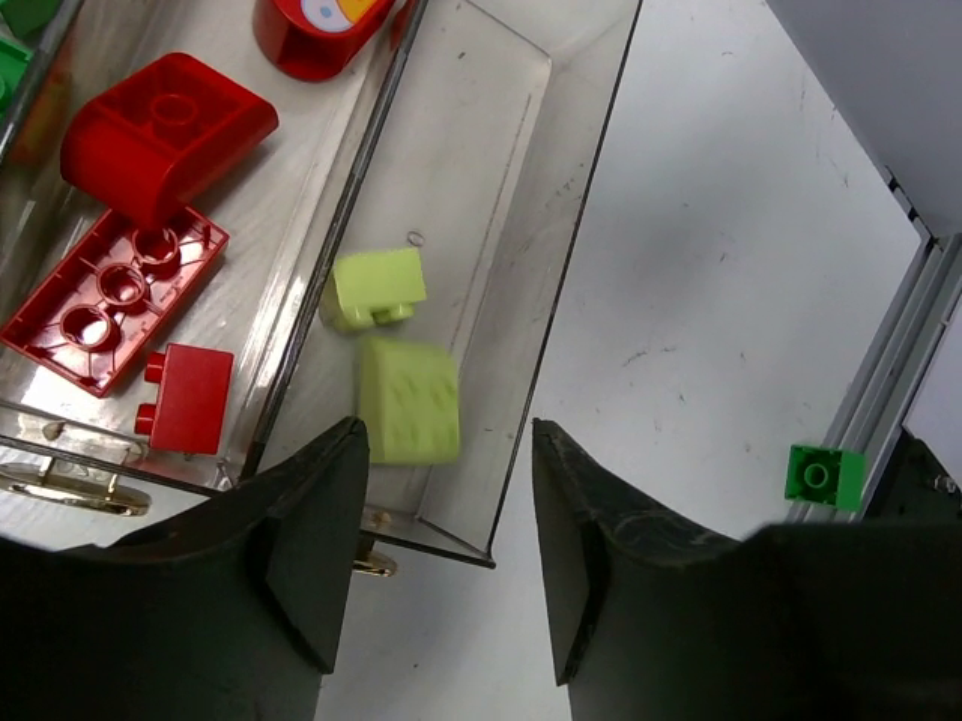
Input: hmm, the red lego located at x=185, y=421... left of my hand or right? Reply in plain English.
Output: Pretty sure it's left.
Input: From the tips of the fingers, how far is it to the lime brick located at x=376, y=289? Reply in plain English.
Output: It's 7.5 centimetres.
Input: Project the fingertip-to-red lego located at x=185, y=421 vector onto the approach axis: how long is it? Reply in plain English.
Output: 1.6 centimetres along the approach axis.
